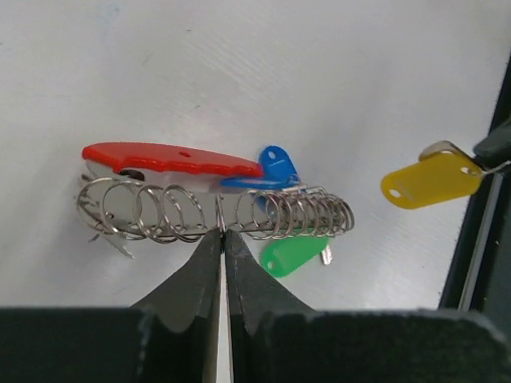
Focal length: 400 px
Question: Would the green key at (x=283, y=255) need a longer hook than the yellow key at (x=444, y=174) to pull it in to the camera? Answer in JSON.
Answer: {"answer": "yes"}

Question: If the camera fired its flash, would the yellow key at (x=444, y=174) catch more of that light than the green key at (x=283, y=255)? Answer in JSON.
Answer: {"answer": "yes"}

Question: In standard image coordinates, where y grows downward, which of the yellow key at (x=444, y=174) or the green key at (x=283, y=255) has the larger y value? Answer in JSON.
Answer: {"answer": "the green key"}

